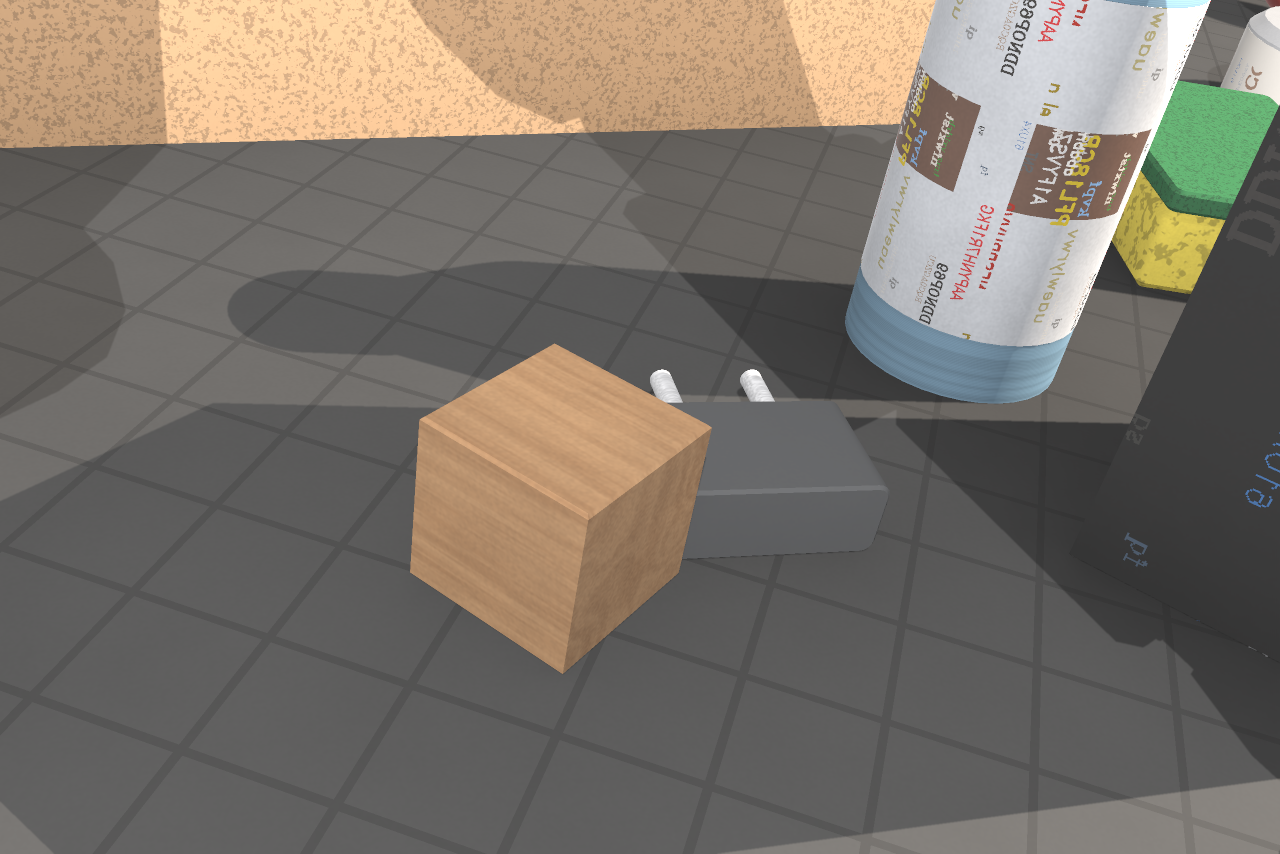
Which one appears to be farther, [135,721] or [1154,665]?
[1154,665]

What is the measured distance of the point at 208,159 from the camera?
0.31m

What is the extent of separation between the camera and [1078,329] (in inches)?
12.08

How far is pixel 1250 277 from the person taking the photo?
192 millimetres

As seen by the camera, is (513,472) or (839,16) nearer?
(513,472)

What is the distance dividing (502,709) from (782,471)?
0.07 meters

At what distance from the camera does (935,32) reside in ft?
0.81

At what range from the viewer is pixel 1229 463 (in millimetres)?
206

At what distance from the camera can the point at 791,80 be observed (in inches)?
14.92

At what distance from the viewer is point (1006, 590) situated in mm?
221

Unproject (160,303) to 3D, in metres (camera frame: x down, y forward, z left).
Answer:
(-0.025, 0.254, 0.098)

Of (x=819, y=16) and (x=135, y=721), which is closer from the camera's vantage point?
(x=135, y=721)

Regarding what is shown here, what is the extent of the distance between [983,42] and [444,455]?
0.13 meters

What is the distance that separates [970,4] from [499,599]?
14.3cm

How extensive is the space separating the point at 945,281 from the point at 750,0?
139 mm

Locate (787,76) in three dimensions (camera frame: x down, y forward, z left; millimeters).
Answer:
(-107, 377, -45)

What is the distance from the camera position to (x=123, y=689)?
0.570 feet

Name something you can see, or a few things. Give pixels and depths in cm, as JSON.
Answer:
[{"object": "plug", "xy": [778, 477], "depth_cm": 21.2}]
